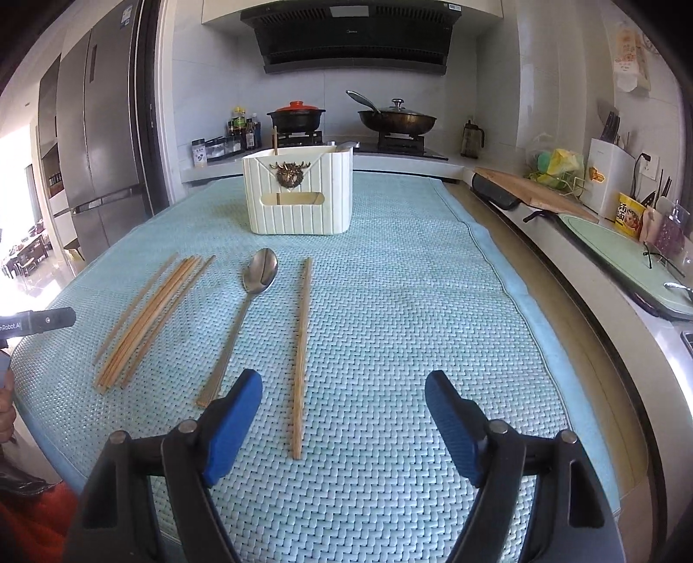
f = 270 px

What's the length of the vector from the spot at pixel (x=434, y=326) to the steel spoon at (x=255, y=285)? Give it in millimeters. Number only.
184
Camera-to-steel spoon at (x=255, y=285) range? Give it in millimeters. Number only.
274
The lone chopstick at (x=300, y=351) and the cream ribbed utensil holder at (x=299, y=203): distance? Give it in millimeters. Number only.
240
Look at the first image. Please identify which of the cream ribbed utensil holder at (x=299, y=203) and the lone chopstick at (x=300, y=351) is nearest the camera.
lone chopstick
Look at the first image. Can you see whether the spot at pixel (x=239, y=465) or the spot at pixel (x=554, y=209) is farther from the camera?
spot at pixel (x=554, y=209)
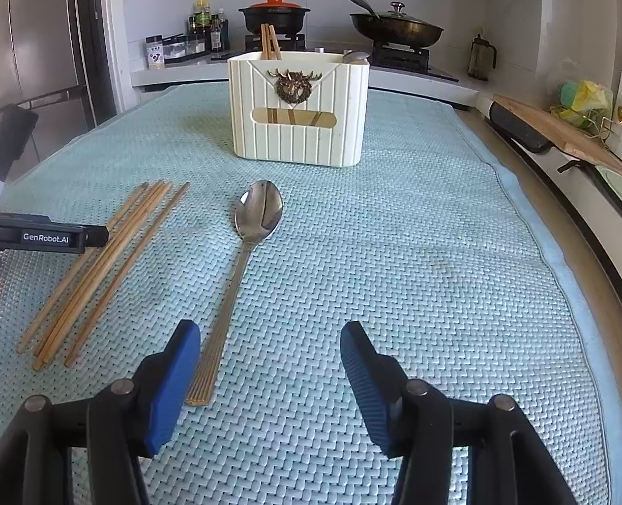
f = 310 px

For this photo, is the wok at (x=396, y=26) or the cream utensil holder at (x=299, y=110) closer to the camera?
cream utensil holder
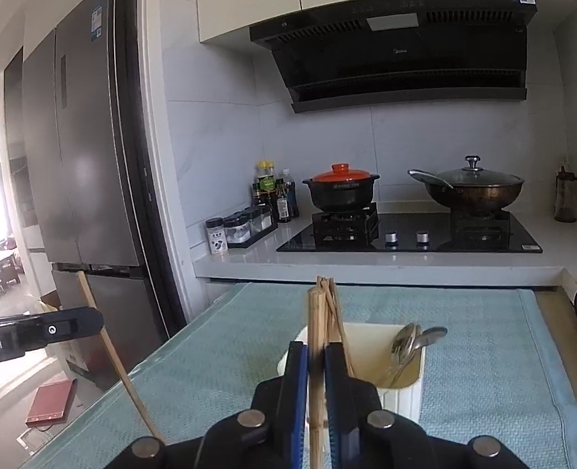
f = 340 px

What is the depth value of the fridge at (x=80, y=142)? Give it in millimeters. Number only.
1053
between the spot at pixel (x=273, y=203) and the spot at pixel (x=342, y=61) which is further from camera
spot at pixel (x=273, y=203)
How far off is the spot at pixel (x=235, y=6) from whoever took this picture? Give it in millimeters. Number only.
944
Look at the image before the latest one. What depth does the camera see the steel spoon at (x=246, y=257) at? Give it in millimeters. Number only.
233
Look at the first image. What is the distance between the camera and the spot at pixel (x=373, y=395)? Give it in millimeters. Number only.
179
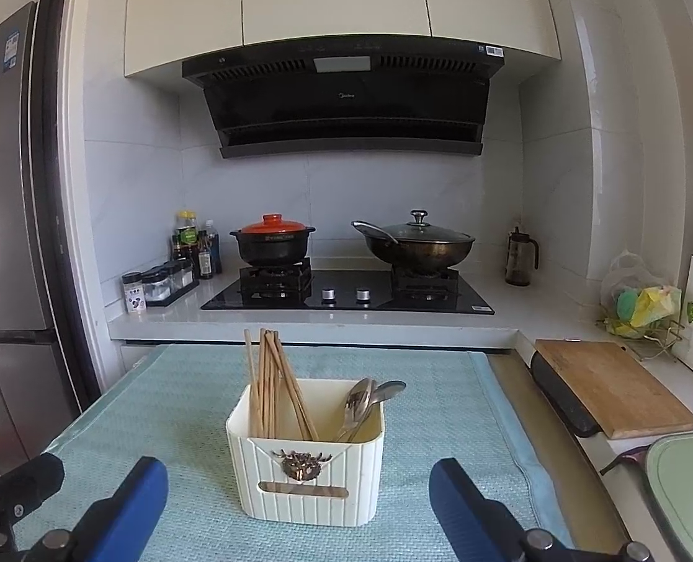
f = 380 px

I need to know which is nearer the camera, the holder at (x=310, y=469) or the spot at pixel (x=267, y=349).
holder at (x=310, y=469)
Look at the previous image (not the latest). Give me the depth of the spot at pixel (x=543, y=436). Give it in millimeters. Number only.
284
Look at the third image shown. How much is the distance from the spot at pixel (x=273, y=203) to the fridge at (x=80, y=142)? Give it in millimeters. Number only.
793
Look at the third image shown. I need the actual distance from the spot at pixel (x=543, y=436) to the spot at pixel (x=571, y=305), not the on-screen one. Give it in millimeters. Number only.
402
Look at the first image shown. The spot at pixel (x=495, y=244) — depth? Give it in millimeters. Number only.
380
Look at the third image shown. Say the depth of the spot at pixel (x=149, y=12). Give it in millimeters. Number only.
796
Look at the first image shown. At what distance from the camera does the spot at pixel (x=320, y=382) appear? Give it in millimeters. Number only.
188
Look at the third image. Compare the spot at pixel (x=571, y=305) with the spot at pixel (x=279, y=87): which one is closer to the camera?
spot at pixel (x=571, y=305)
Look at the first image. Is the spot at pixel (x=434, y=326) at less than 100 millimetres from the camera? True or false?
False
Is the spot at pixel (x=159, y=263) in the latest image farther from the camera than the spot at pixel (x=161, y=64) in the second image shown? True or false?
True
